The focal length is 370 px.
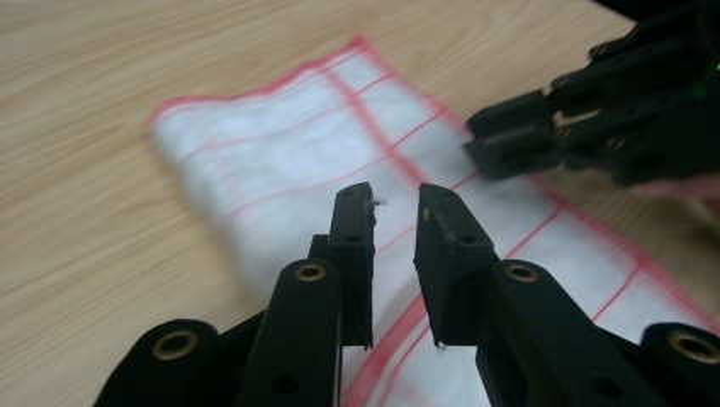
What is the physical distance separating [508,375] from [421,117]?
19.2 cm

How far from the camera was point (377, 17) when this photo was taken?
11.71 inches

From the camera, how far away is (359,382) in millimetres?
151

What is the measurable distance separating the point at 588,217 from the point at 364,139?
0.135 m

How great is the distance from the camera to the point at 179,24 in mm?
275

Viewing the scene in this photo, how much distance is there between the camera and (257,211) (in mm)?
192

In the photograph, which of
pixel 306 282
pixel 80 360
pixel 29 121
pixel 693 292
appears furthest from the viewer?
pixel 29 121

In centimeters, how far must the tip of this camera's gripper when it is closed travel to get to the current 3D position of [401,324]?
7.1

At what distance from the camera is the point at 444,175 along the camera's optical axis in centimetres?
21.3

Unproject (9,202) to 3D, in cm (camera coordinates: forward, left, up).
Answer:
(18.5, 17.7, 0.1)

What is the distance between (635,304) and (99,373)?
0.793 feet

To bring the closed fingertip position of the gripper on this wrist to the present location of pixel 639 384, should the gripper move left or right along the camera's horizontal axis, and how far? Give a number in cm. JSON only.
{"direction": "right", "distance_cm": 2.6}

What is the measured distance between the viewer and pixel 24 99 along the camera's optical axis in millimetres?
223

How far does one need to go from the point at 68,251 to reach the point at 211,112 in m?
0.107

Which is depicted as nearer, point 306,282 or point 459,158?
point 306,282

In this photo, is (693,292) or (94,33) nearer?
(693,292)

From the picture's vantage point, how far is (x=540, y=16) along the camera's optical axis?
31.9 cm

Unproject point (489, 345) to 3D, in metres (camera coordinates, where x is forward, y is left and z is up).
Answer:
(0.074, -0.026, -0.029)

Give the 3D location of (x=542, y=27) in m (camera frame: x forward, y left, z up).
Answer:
(0.309, -0.154, 0.149)

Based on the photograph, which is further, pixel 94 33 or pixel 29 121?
pixel 94 33

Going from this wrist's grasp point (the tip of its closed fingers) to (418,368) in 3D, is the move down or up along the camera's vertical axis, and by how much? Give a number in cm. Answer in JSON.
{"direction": "down", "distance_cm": 6.3}

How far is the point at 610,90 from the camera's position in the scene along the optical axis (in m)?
0.161

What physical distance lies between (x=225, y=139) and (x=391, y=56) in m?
0.136

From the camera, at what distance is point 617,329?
0.559ft

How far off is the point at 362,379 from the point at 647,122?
0.481ft

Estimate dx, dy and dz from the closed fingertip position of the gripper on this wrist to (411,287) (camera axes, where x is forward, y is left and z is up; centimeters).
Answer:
(6.2, -1.5, -3.2)

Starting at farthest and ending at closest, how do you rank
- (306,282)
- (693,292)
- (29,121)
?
(29,121)
(693,292)
(306,282)
